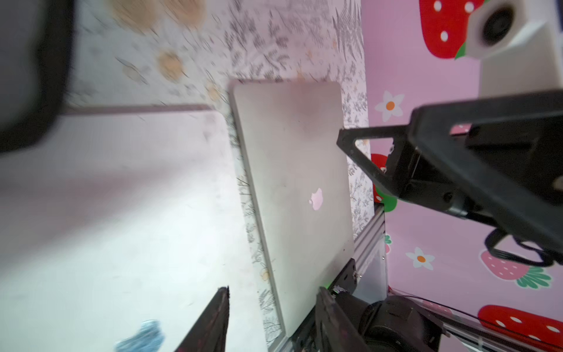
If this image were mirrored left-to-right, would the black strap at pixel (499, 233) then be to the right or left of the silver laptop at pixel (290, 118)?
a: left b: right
a
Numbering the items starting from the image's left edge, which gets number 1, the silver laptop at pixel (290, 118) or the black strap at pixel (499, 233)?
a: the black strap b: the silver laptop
b
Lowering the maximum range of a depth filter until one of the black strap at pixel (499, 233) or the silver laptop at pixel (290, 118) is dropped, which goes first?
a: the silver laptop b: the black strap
a
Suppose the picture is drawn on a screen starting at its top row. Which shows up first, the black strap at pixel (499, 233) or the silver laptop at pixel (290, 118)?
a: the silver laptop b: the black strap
a
